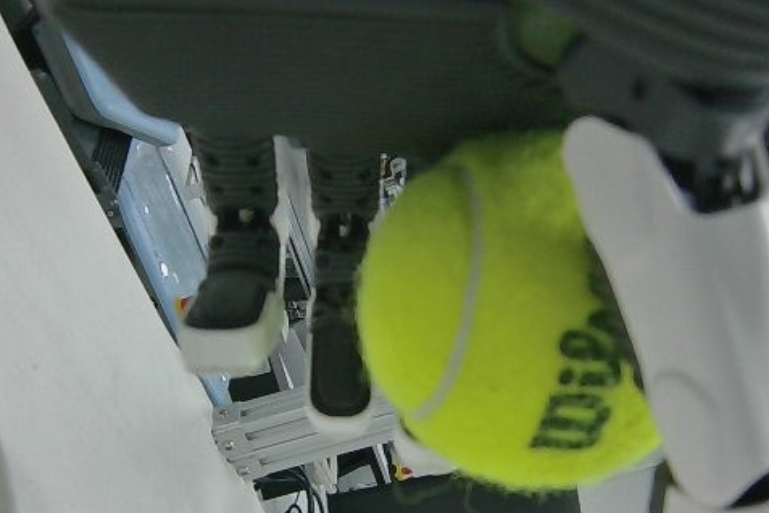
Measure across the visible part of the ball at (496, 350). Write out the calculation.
True size ≈ 5.3 cm
Opposite edges: (436, 165), (542, 491)
Size in the image = √((542 - 436)² + (491 - 165)²) = 343 px
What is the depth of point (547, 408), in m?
0.11
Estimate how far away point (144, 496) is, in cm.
45.5
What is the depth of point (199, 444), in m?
0.58
